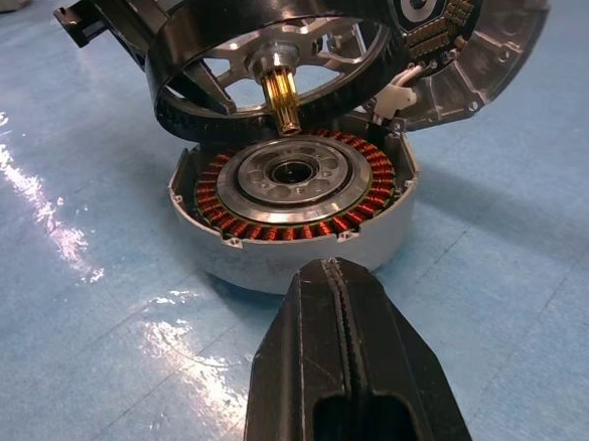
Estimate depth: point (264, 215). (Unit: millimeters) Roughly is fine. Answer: around 138 mm
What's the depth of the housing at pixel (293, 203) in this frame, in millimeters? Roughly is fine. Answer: around 141 mm
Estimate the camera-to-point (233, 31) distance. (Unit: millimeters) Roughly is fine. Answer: around 105 mm
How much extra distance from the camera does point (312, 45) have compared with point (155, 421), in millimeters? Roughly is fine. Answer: around 28 mm
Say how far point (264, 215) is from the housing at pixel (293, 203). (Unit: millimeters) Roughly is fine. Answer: around 11 mm
